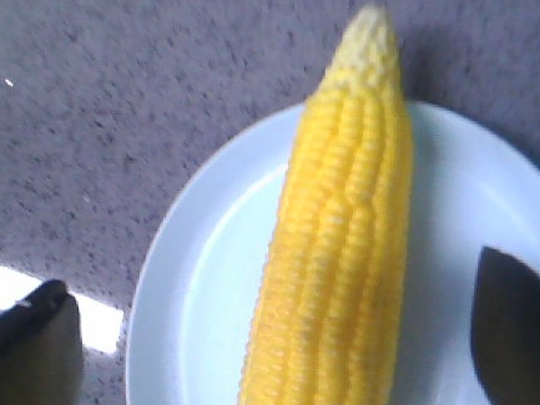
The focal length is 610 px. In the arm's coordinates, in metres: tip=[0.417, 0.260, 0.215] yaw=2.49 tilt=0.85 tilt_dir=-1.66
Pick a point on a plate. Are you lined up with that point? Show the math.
Plate: pixel (480, 197)
Going straight down, the gripper lands at: (460, 338)
Error right in the image ≈ 0.015 m
Error up in the image ≈ 0.045 m
Image right, in the arm's axes = (cos(yaw), sin(yaw)) = (cos(2.49), sin(2.49)) = (-0.795, 0.606)
Image up, in the arm's axes = (-sin(yaw), cos(yaw)) = (-0.606, -0.795)
Move = error right × image right + error up × image up = 0.015 × (-0.795, 0.606) + 0.045 × (-0.606, -0.795) = (-0.039, -0.027) m
Target = tip + move = (0.417, 0.260) + (-0.039, -0.027) = (0.378, 0.233) m
Length of the move = √((-0.039)² + (-0.027)²) = 0.047 m
Lined up (within 0.02 m)? 0.047 ≥ 0.02, so no
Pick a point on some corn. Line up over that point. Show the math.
Corn: pixel (317, 373)
Going straight down, the gripper lands at: (460, 338)
Error right in the image ≈ -0.030 m
Error up in the image ≈ -0.010 m
Image right, in the arm's axes = (cos(yaw), sin(yaw)) = (cos(2.49), sin(2.49)) = (-0.795, 0.606)
Image up, in the arm's axes = (-sin(yaw), cos(yaw)) = (-0.606, -0.795)
Move = error right × image right + error up × image up = -0.030 × (-0.795, 0.606) + (-0.010) × (-0.606, -0.795) = (0.030, -0.010) m
Target = tip + move = (0.417, 0.260) + (0.030, -0.010) = (0.447, 0.250) m
Length of the move = √(0.030² + (-0.010)²) = 0.032 m
Lined up already (within 0.02 m)? 0.032 ≥ 0.02, so no
